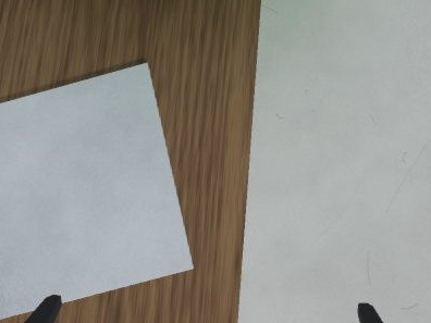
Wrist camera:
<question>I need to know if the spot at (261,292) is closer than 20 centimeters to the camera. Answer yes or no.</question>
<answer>no</answer>
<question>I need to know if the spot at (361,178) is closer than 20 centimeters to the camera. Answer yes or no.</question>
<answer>no</answer>
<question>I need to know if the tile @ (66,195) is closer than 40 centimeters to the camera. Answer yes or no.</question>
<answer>yes</answer>
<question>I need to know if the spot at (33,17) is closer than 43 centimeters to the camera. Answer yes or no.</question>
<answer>yes</answer>
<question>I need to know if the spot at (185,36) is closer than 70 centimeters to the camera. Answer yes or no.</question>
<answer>yes</answer>
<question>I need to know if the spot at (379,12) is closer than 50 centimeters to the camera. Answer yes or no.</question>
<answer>yes</answer>
